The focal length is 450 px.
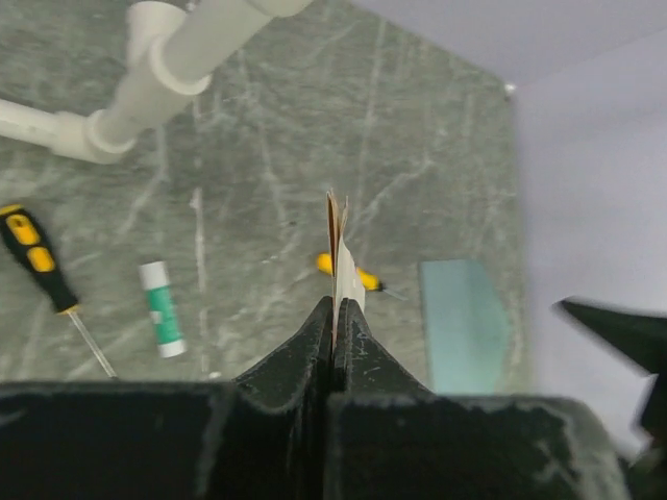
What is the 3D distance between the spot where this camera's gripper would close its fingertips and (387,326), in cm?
43.0

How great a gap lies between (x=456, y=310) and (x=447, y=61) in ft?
1.32

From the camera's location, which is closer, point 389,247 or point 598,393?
point 389,247

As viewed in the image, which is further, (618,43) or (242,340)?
(618,43)

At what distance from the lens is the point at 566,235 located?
2.621 ft

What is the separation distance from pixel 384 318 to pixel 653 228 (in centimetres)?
48.3

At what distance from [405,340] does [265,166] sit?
28.9cm

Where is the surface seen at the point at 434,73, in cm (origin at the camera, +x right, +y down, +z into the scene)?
(15.8, -27.5, 69.3)

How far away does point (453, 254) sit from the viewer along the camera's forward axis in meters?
0.68

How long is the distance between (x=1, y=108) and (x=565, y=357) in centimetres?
85.8

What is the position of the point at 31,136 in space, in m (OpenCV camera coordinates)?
(-0.218, -0.082, 0.336)

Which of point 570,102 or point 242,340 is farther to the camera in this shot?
point 570,102

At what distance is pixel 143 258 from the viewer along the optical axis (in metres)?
0.40

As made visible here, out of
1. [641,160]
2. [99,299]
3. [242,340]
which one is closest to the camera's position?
[99,299]

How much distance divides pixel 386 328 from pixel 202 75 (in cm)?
39.7

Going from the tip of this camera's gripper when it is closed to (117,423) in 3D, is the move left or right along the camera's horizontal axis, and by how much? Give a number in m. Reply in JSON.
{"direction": "left", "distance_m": 0.018}

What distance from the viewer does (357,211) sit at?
1.845 ft

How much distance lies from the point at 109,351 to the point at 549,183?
769 mm

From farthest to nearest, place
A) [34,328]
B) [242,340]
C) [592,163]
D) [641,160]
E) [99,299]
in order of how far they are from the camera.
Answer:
[592,163] > [641,160] > [242,340] > [99,299] > [34,328]

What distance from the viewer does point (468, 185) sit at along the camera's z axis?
0.72 meters

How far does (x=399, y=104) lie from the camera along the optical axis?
24.99 inches

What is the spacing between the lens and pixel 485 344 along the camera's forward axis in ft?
2.31

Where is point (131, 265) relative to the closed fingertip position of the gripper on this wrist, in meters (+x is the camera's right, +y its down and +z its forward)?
(-0.173, -0.006, 0.242)

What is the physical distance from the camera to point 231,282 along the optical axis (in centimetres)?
44.7

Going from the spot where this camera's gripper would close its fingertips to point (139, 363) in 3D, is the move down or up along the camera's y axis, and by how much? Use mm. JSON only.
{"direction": "down", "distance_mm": 77}

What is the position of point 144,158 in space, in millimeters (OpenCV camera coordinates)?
(-166, -81, 407)

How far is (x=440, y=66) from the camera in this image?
70.6cm
